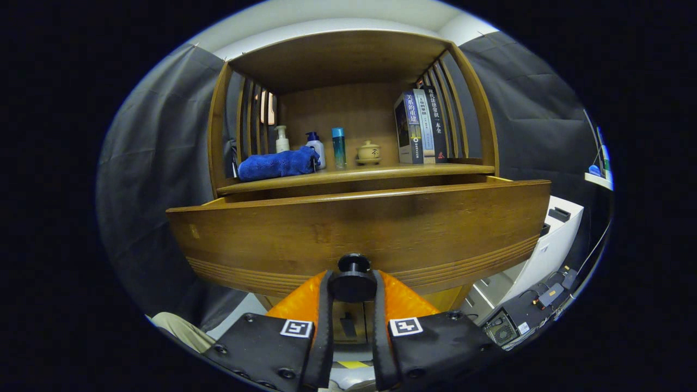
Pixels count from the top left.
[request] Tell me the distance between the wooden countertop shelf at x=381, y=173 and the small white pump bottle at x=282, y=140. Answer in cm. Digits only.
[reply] 42.8
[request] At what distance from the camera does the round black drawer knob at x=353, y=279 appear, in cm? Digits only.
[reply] 11.3
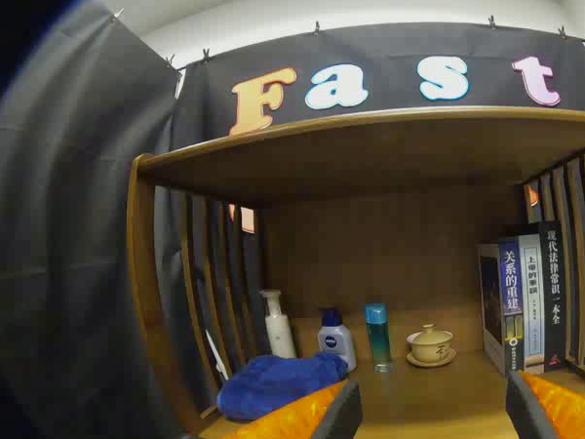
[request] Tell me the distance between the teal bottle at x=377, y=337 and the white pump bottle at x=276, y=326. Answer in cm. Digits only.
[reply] 19.3
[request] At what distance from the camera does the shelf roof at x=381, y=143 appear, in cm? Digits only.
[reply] 33.7
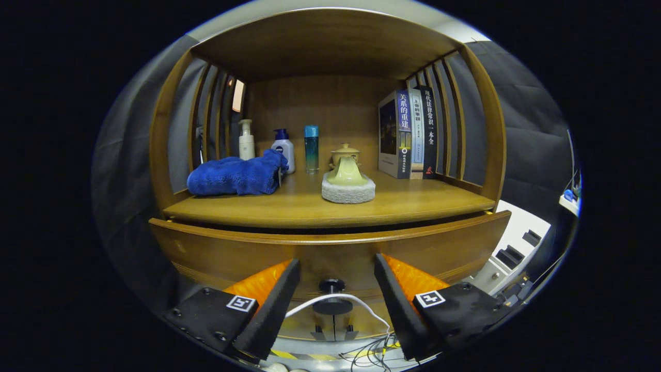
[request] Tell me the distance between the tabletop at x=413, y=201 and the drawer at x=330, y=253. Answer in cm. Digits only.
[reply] 14.9
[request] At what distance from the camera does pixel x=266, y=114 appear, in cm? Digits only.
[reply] 45.7
